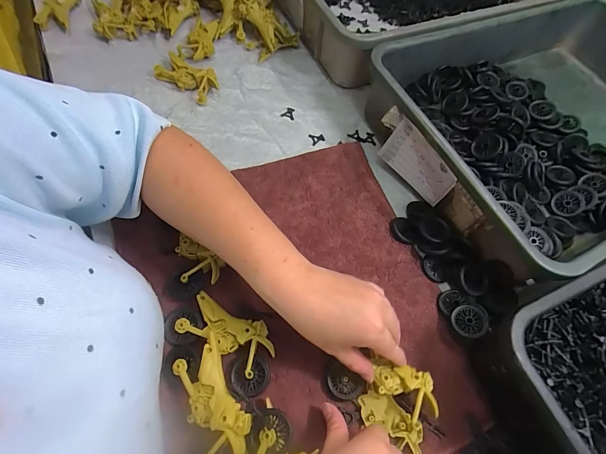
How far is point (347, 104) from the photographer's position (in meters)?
0.548

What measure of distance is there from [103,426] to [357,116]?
48.9cm

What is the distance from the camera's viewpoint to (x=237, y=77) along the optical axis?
547mm

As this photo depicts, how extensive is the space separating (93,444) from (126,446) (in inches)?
1.21

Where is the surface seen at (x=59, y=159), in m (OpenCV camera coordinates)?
(-0.176, -0.049, 0.239)

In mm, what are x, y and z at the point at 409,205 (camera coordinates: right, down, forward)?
(146, -30, 454)

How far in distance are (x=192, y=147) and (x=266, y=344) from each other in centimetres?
20.7

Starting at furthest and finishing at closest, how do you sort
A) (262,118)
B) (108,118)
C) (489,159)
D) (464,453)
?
(262,118) > (489,159) > (464,453) > (108,118)

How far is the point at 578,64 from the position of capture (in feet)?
2.064

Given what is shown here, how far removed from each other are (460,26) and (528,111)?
6.68 inches

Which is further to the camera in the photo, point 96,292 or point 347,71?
point 347,71

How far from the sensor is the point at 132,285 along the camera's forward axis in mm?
285

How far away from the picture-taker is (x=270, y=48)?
0.573 meters

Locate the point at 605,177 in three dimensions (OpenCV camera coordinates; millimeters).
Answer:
(420, -68, 461)

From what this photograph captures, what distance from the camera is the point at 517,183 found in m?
0.453

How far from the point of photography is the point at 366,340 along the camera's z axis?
0.272 metres

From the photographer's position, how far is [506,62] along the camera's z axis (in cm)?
62.4

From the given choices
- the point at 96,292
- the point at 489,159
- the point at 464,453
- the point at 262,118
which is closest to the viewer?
the point at 96,292

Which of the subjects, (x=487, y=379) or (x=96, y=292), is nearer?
(x=96, y=292)

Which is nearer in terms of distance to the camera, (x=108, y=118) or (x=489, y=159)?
(x=108, y=118)

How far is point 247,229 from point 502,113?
43.8cm

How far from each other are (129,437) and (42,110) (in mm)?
243

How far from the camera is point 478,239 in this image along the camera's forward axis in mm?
395
